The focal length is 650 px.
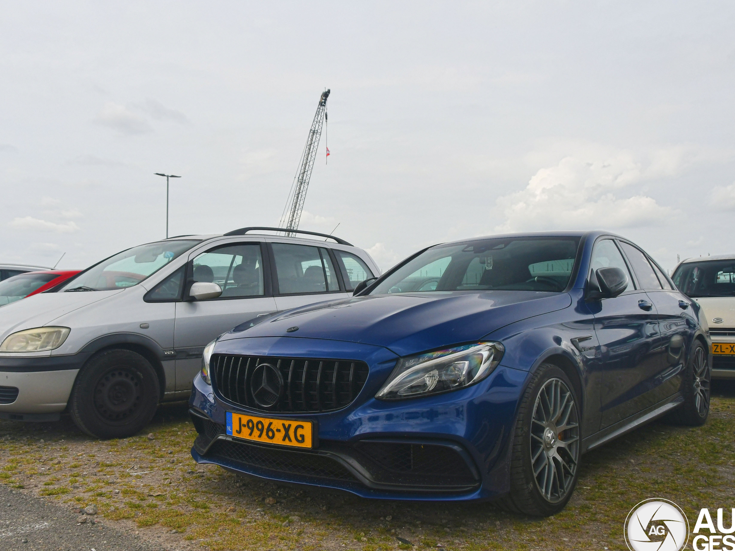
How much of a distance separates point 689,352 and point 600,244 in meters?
1.41

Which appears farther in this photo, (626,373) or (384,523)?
(626,373)

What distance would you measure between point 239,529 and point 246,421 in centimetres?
50

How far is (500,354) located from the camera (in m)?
2.99

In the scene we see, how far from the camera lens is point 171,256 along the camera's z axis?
5.70 metres

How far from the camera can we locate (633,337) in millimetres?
4180

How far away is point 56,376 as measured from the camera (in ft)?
15.3

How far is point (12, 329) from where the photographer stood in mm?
4788

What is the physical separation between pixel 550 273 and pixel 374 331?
1432 millimetres

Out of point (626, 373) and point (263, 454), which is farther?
point (626, 373)

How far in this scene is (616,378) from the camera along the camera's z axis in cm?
389

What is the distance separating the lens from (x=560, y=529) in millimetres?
3075

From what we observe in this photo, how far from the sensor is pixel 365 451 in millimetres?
2909

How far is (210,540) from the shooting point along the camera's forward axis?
2.92m

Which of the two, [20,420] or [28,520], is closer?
[28,520]

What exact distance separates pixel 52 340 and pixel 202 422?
185 cm

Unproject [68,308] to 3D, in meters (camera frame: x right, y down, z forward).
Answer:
(-2.33, 0.26, 4.99)

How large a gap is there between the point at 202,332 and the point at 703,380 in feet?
13.6

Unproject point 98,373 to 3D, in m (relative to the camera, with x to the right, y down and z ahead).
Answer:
(-2.03, 0.74, 4.86)

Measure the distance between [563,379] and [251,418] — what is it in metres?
1.57

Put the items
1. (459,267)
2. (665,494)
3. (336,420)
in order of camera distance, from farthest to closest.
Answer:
(459,267)
(665,494)
(336,420)

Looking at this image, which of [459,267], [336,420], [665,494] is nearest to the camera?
[336,420]

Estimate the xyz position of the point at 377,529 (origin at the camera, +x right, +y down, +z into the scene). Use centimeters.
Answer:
(5, 119, 308)
